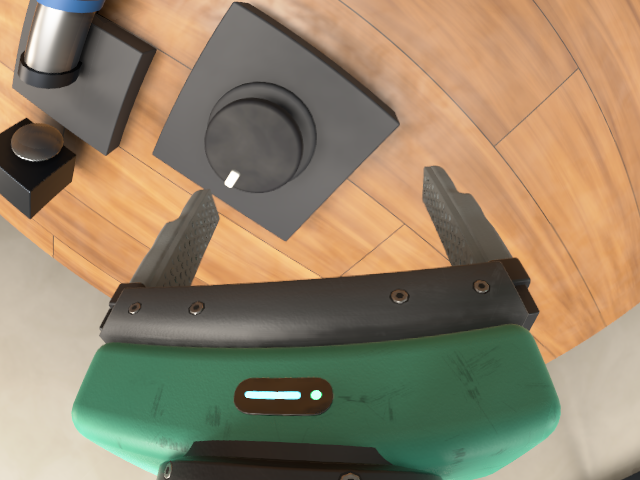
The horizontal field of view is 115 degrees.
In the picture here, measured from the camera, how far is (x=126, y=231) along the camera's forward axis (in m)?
0.429

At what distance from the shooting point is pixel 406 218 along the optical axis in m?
0.371

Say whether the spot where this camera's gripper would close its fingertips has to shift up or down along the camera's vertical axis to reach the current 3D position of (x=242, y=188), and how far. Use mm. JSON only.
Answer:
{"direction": "up", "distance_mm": 21}

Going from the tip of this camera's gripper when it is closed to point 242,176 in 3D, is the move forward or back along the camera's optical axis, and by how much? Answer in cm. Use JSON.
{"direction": "forward", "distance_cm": 10.7}

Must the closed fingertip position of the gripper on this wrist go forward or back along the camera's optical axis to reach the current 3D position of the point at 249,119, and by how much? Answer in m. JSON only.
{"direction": "forward", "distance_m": 0.074}

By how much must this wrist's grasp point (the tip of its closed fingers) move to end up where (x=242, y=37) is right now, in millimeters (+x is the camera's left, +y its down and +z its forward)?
(62, -144, 61)

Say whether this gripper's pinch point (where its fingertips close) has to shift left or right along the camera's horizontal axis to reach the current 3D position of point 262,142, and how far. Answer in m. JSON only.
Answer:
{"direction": "left", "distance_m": 0.045}

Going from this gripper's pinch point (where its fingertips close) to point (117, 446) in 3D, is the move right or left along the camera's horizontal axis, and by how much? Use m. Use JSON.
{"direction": "left", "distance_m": 0.042}

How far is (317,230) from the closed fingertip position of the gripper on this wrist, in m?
0.232

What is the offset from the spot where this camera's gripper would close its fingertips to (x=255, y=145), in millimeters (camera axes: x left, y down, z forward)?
(51, -53, 88)

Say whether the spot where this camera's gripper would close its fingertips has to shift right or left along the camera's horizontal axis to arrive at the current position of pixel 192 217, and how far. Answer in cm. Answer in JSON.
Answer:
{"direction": "left", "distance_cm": 5.7}

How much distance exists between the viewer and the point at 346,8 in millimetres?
234

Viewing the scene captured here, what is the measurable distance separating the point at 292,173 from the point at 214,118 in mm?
81

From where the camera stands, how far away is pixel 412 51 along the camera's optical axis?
25.3 cm

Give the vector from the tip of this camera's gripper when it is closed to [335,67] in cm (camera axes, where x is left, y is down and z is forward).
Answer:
(-1.5, -12.3, 8.4)

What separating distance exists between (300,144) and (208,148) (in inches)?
3.15

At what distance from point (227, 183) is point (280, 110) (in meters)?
0.081

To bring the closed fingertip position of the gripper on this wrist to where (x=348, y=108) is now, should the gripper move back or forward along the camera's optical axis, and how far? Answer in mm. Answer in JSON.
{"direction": "forward", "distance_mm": 95}

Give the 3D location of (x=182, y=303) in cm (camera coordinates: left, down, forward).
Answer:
(3.6, 1.7, 7.8)

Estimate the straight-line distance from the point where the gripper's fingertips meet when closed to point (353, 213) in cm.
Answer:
21.5
